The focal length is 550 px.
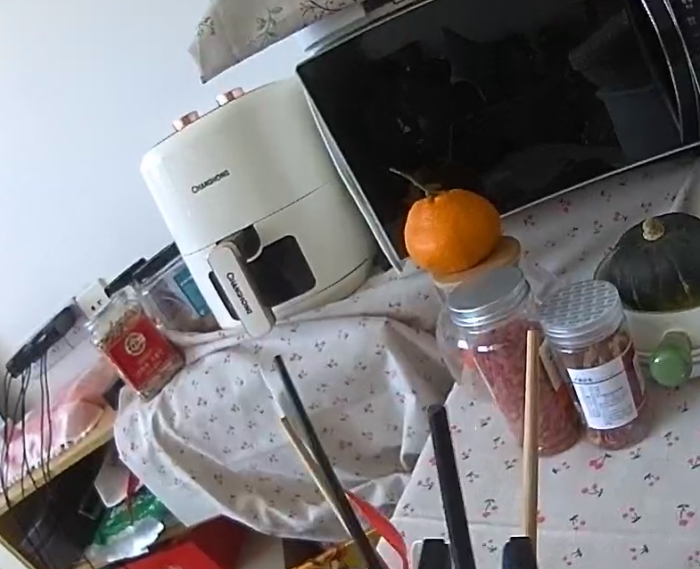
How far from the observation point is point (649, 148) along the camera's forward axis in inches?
20.17

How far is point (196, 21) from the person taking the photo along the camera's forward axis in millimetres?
830

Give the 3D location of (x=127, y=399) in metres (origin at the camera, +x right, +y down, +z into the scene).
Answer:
(-0.351, 0.157, 0.797)

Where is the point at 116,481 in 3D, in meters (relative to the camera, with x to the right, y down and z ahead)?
(-0.452, 0.330, 0.917)

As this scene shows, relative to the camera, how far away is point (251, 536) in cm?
106.3

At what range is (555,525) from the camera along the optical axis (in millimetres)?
334

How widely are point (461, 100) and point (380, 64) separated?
0.287 feet

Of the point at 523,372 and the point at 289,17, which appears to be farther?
the point at 289,17

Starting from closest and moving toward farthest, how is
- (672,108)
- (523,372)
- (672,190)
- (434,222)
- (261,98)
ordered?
(523,372) < (434,222) < (672,108) < (672,190) < (261,98)

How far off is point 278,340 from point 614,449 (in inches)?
17.00

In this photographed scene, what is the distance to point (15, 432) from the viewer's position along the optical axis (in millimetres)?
941

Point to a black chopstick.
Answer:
(463, 547)

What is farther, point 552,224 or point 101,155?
point 101,155

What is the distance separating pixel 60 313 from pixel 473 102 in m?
0.918

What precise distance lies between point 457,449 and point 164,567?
0.831 m

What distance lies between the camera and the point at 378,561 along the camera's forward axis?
0.732 ft

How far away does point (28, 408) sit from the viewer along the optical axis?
94.3 centimetres

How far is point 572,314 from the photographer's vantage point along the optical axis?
0.343 metres
